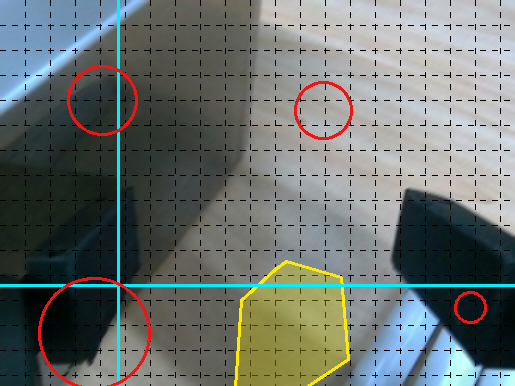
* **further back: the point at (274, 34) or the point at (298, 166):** the point at (274, 34)
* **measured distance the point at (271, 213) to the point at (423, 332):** 7.8 cm
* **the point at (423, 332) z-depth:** 12.8 cm
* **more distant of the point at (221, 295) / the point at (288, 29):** the point at (288, 29)
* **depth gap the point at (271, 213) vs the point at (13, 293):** 11.3 cm
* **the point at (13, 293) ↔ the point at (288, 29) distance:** 24.0 cm
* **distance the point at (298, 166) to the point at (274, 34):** 11.4 cm
